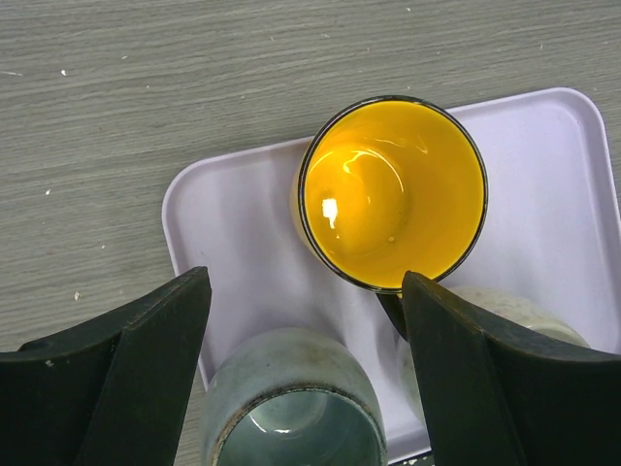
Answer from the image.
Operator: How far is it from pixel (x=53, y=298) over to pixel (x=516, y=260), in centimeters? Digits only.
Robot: 30.9
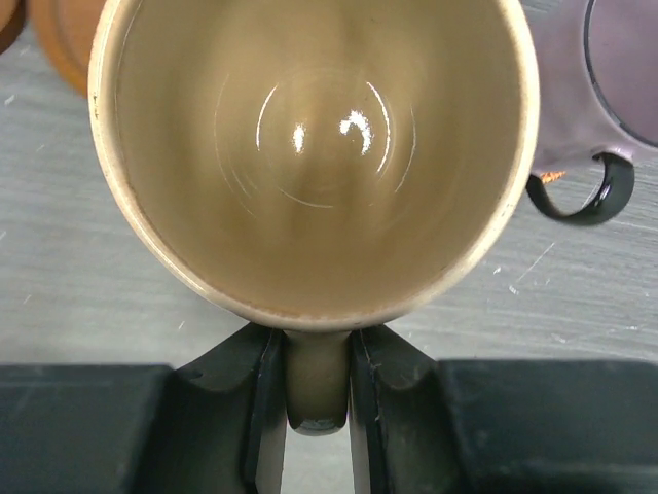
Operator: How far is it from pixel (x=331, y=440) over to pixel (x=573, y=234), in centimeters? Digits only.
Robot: 20.9
